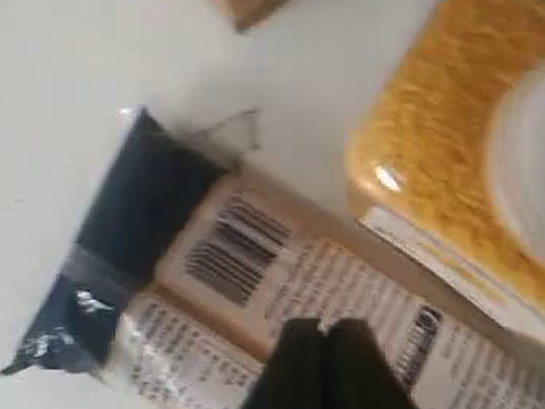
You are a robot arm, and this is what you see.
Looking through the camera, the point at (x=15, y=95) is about 29 centimetres away.
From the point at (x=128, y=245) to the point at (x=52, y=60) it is 9 centimetres.
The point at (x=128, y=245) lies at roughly 25 centimetres from the camera.
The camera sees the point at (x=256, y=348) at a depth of 24 centimetres.
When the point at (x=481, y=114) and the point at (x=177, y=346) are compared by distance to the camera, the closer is the point at (x=481, y=114).
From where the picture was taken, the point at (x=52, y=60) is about 29 centimetres away.
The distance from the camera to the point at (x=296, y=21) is 29 centimetres.
